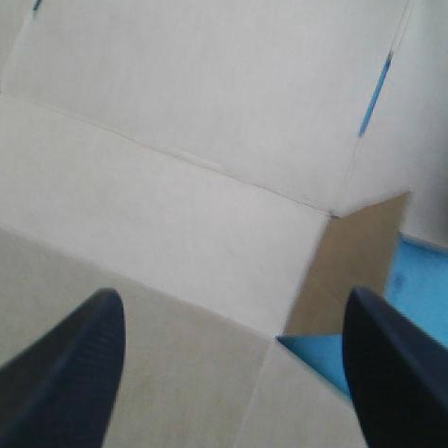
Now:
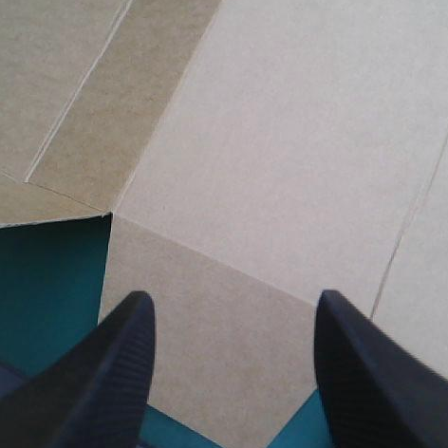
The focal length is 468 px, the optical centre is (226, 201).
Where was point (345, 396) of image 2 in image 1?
on the gripper
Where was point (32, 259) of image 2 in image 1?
out of view
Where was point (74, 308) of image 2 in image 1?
out of view
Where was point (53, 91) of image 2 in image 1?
out of view
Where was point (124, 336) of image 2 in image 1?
on the gripper
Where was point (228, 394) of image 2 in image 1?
out of view
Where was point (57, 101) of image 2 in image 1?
out of view
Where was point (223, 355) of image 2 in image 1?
out of view
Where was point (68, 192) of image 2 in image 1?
out of view
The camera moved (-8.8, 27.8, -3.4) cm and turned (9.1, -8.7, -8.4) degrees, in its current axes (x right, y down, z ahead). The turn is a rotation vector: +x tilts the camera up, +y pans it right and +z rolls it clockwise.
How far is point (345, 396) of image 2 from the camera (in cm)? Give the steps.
In image 1: it moves with the camera, so can't triangulate
Depth ≈ 9.4 cm
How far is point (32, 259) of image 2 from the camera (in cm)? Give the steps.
In image 1: out of view, so can't triangulate
Depth ≈ 34.7 cm
